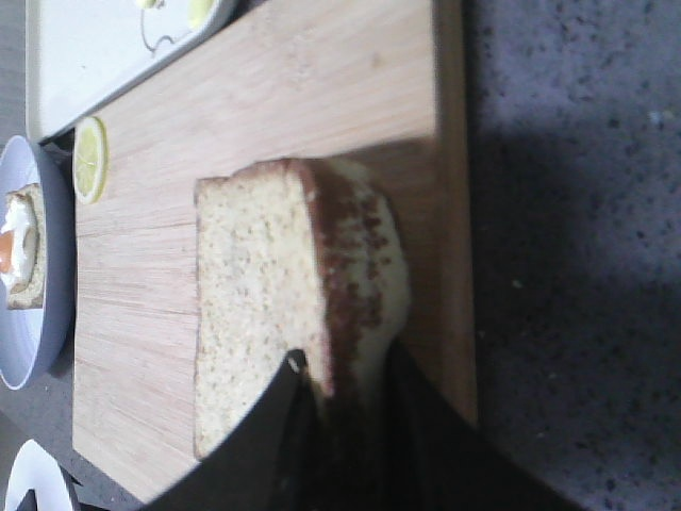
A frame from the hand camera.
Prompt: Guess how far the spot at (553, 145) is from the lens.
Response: 145 mm

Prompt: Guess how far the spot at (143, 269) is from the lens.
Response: 300 mm

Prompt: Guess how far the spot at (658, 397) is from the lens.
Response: 125 mm

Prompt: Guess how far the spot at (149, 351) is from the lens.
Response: 290 mm

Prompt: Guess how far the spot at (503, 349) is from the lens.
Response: 153 mm

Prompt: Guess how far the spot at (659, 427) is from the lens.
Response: 125 mm

